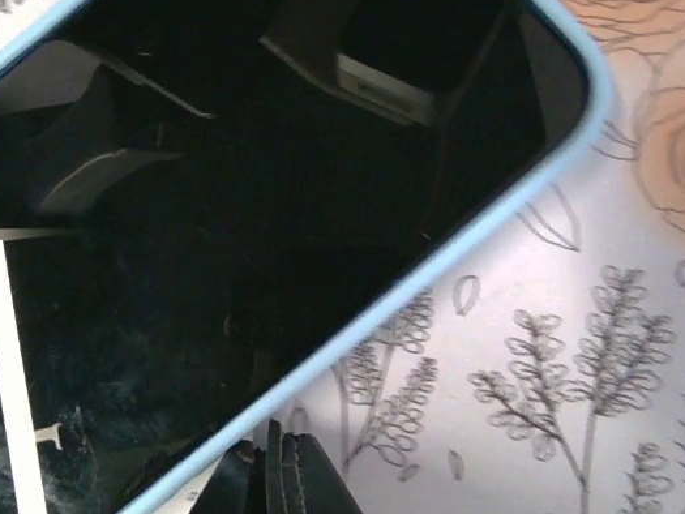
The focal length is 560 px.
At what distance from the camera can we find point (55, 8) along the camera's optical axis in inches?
3.98

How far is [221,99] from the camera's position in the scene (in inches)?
3.84

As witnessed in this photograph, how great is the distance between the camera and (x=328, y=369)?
9.8 centimetres

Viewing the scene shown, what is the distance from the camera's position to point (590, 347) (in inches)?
3.98

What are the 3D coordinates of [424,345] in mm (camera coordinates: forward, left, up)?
(100, -14, -15)

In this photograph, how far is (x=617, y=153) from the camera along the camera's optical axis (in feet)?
0.344

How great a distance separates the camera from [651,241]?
0.104 metres

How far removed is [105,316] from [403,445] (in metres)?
0.056

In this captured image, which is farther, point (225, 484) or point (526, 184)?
point (526, 184)

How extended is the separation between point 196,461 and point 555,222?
74mm

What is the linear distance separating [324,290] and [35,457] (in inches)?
2.29

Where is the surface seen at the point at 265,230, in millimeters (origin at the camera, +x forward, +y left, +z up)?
(96, 13, 5)

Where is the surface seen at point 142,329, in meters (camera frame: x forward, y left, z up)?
(0.093, 0.035, -0.013)

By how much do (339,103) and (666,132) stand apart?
5.7 cm

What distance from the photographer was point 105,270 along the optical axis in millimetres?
94

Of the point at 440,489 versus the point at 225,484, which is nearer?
the point at 225,484

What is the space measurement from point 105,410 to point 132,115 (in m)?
0.052

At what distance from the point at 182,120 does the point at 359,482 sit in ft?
0.230

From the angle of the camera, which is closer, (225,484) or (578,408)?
(225,484)

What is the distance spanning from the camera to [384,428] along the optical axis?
9.8 cm

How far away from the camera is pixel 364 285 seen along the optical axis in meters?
0.096
